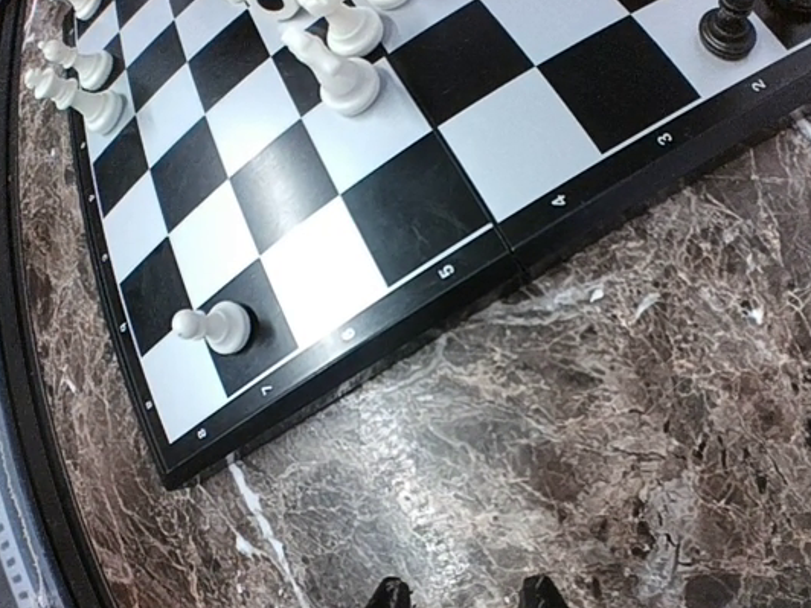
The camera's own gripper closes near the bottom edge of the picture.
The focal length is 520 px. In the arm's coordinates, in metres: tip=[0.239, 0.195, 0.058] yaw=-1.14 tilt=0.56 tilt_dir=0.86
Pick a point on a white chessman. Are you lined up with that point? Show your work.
White chessman: pixel (99, 108)
Spot straight below the gripper: (509, 528)
Gap right in the image ≈ -0.159 m
Gap up in the image ≈ 0.149 m
Image right, in the arm's axes = (cos(yaw), sin(yaw)) = (cos(-1.14), sin(-1.14)) = (0.418, -0.909)
Image up, in the arm's axes = (-sin(yaw), cos(yaw)) = (0.909, 0.418)
Move = gap right × image right + gap up × image up = -0.159 × (0.418, -0.909) + 0.149 × (0.909, 0.418) = (0.069, 0.207) m
Goal = tip + move = (0.239, 0.195) + (0.069, 0.207) = (0.308, 0.402) m
Length of the move = √(0.069² + 0.207²) = 0.218 m
Lined up (within 0.02 m)? 0.218 ≥ 0.02, so no
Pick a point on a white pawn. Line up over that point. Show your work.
White pawn: pixel (349, 81)
Spot straight below the gripper: (509, 528)
Gap right in the image ≈ -0.038 m
Gap up in the image ≈ 0.124 m
Image right, in the arm's axes = (cos(yaw), sin(yaw)) = (cos(-1.14), sin(-1.14)) = (0.418, -0.909)
Image up, in the arm's axes = (-sin(yaw), cos(yaw)) = (0.909, 0.418)
Move = gap right × image right + gap up × image up = -0.038 × (0.418, -0.909) + 0.124 × (0.909, 0.418) = (0.097, 0.086) m
Goal = tip + move = (0.239, 0.195) + (0.097, 0.086) = (0.336, 0.281) m
Length of the move = √(0.097² + 0.086²) = 0.130 m
Lined up before the move (within 0.02 m)? 0.130 ≥ 0.02, so no
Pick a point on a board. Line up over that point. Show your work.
Board: pixel (554, 98)
Spot straight below the gripper: (509, 528)
Gap right in the image ≈ 0.016 m
Gap up in the image ≈ 0.115 m
Image right, in the arm's axes = (cos(yaw), sin(yaw)) = (cos(-1.14), sin(-1.14)) = (0.418, -0.909)
Image up, in the arm's axes = (-sin(yaw), cos(yaw)) = (0.909, 0.418)
Move = gap right × image right + gap up × image up = 0.016 × (0.418, -0.909) + 0.115 × (0.909, 0.418) = (0.111, 0.034) m
Goal = tip + move = (0.239, 0.195) + (0.111, 0.034) = (0.350, 0.229) m
Length of the move = √(0.111² + 0.034²) = 0.116 m
Lined up before the move (within 0.02 m)? 0.116 ≥ 0.02, so no
